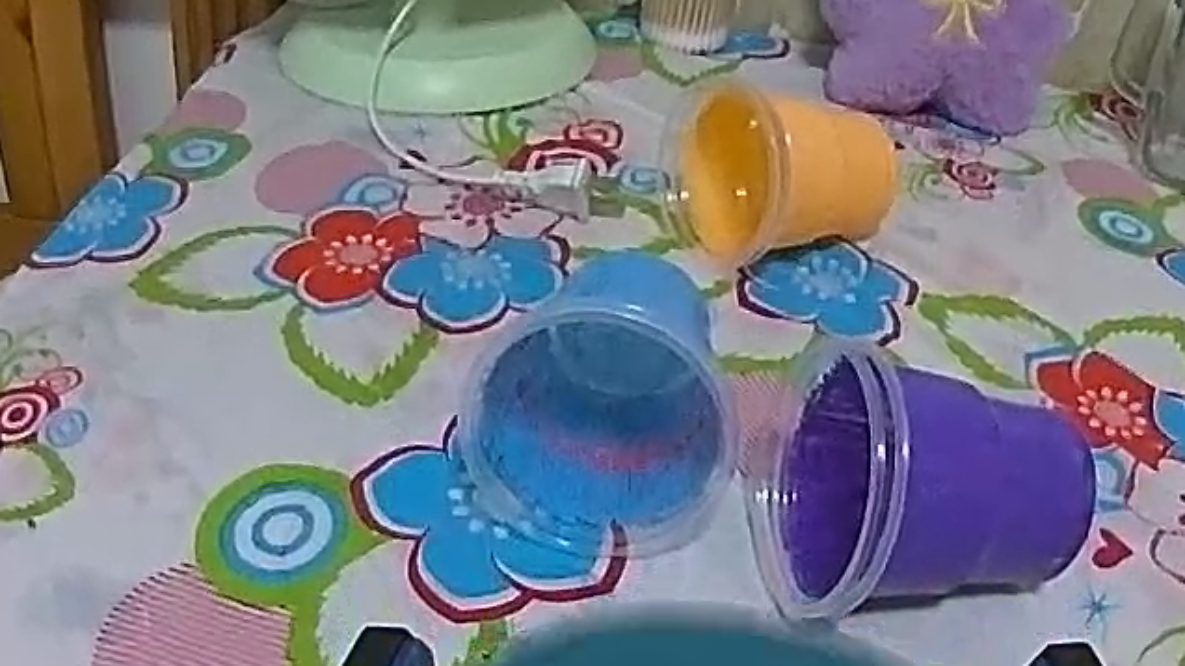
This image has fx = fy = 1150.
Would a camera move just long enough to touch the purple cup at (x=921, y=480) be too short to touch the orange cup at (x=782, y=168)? yes
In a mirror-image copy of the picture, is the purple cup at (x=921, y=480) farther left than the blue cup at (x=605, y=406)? yes
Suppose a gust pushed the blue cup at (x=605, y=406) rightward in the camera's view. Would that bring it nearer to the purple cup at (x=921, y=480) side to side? yes
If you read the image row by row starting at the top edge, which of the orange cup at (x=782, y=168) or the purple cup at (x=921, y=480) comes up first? the orange cup
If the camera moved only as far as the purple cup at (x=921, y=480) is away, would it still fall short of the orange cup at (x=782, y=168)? yes
